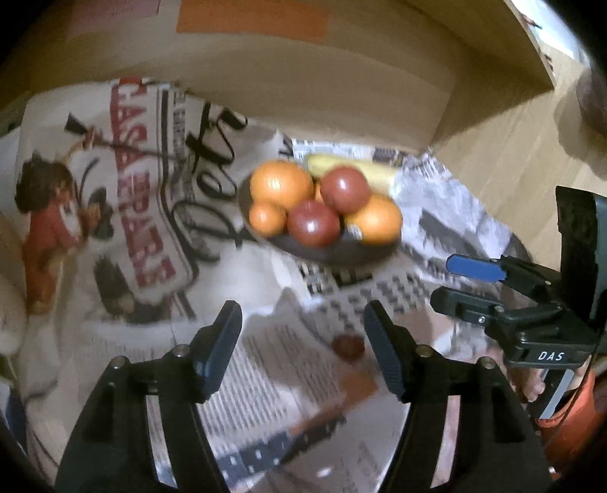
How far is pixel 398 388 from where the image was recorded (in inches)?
2.54

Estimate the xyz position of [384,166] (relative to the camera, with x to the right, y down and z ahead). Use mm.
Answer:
(82, -80, 220)

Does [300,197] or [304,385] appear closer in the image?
[304,385]

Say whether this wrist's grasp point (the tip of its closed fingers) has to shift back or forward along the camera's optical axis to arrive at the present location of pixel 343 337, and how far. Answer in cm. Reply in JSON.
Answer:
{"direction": "forward", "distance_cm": 4.5}

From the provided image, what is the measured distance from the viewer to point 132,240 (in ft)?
0.62

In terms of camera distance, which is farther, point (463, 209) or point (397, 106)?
point (463, 209)

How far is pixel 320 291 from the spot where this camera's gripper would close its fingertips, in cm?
7.7

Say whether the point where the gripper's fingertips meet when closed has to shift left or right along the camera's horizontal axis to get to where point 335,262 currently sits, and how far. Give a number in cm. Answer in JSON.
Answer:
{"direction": "right", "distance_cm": 2.9}

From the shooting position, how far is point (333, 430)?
11.8 centimetres

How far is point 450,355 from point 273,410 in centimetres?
16.8

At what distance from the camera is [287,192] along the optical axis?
0.715 feet

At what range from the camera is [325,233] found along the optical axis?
205 mm

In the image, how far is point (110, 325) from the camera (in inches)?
4.90

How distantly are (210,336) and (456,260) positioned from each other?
0.20 meters

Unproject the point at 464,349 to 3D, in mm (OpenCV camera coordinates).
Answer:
(162, 106, 176)

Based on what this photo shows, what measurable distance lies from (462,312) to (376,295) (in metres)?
0.10

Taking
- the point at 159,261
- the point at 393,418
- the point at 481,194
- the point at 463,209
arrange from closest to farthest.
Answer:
1. the point at 393,418
2. the point at 159,261
3. the point at 481,194
4. the point at 463,209

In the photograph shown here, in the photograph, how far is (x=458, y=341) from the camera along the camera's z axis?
0.18m

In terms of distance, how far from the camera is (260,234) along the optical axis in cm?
20.4

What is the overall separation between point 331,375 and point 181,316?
121 millimetres

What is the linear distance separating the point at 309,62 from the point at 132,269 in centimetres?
34.6

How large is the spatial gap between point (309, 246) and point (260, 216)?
0.05 meters

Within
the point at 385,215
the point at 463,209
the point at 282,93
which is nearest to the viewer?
the point at 385,215

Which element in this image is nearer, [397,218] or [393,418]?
[393,418]

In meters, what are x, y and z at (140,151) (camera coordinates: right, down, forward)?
(-0.160, -0.092, 0.175)

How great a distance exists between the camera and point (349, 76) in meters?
0.30

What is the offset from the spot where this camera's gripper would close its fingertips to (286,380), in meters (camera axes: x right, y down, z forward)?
(-0.012, 0.059, 0.011)
